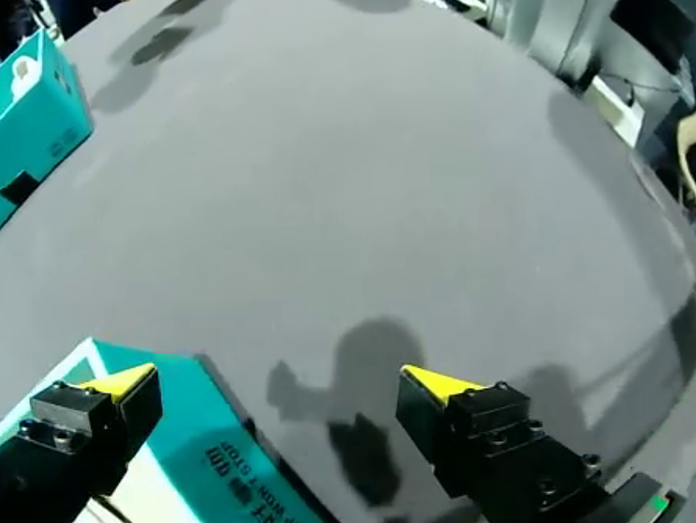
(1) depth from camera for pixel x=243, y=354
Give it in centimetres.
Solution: 26.8 cm
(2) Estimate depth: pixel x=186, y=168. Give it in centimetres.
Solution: 33.5 cm
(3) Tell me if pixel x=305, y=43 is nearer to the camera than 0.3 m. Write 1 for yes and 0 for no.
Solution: 0
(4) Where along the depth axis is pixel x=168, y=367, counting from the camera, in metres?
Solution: 0.207 m
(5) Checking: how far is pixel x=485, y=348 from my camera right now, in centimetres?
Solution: 26.8 cm
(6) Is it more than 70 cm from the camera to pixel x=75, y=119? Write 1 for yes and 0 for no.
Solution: 0
